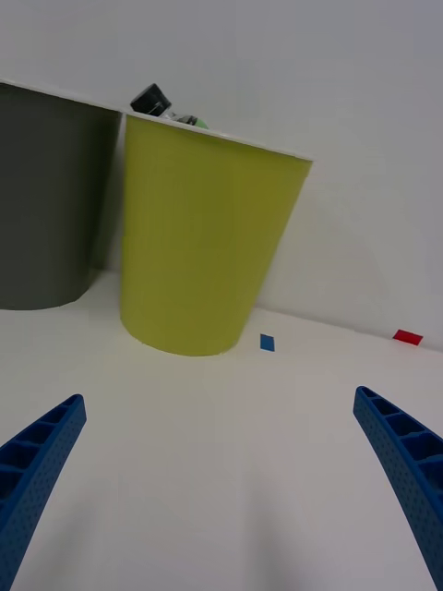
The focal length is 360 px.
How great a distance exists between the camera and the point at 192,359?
15.71 inches

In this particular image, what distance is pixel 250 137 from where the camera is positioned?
1.530ft

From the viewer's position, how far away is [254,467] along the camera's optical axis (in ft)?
0.939

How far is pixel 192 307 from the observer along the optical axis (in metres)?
0.373

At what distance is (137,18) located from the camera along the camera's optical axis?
1.381 feet

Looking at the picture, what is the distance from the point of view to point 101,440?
0.275m

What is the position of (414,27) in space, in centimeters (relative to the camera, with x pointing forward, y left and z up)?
(41.1, -22.2, 30.7)

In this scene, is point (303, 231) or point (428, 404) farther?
point (303, 231)

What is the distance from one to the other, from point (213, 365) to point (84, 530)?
0.209 metres

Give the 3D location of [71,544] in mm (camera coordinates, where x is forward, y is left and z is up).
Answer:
(207, 86, -143)

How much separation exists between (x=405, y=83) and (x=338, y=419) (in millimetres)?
402

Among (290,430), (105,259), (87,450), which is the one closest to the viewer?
(87,450)

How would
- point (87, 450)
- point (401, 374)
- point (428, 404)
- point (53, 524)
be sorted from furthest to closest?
1. point (401, 374)
2. point (428, 404)
3. point (87, 450)
4. point (53, 524)

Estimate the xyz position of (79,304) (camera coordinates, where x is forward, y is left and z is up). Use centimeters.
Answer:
(44.8, 17.4, -1.0)

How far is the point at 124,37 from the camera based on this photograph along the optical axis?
427 mm

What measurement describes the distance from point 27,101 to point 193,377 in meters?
0.286

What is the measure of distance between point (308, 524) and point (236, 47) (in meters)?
0.492

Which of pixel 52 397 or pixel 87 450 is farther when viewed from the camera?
pixel 52 397

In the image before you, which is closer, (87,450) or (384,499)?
(87,450)

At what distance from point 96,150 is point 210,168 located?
5.62 inches

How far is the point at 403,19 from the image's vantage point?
40.8cm

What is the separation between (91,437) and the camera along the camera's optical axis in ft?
0.906

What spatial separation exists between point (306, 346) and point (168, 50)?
409 mm
